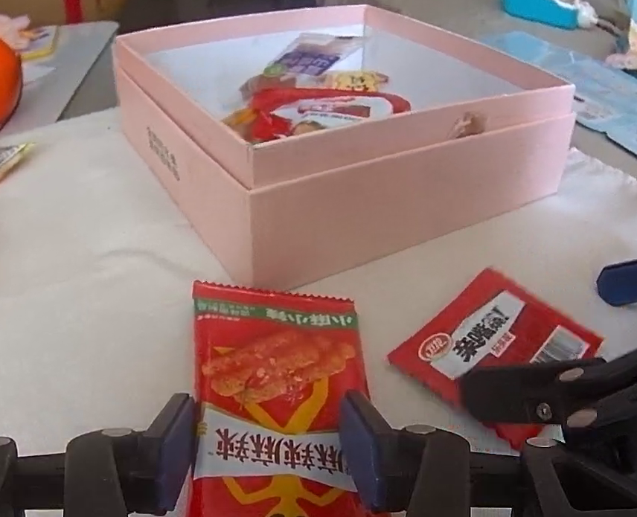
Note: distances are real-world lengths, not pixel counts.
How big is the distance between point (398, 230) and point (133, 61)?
17.3 centimetres

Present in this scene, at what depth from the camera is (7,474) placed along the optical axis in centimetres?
7.6

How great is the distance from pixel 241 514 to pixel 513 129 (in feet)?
0.693

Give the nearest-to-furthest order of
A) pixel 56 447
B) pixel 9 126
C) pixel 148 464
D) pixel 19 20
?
1. pixel 148 464
2. pixel 56 447
3. pixel 9 126
4. pixel 19 20

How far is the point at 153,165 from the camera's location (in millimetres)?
294

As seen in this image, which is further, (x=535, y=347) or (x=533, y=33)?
(x=533, y=33)

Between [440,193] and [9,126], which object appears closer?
[440,193]

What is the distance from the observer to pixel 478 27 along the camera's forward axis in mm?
1007

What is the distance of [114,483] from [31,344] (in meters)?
0.143

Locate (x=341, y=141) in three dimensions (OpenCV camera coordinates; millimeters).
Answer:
(9, -43, 203)

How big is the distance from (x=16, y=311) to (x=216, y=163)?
0.348ft

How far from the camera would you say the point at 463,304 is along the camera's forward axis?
22.2 centimetres

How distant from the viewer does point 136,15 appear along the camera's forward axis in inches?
112.72

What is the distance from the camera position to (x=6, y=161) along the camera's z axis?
0.967ft

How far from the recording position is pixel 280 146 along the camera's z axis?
19.0 cm

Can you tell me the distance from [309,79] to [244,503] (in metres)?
0.286

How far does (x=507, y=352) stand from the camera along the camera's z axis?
20.1 cm

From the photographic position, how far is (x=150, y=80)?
0.861 feet

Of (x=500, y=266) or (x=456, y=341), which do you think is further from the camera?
(x=500, y=266)

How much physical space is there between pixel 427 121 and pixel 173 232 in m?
0.128

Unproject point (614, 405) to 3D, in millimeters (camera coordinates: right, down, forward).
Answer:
(69, 33, 113)

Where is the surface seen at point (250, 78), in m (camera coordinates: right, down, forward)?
(-0.046, -0.127, 0.376)

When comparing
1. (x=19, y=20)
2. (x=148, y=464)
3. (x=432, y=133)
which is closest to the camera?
(x=148, y=464)
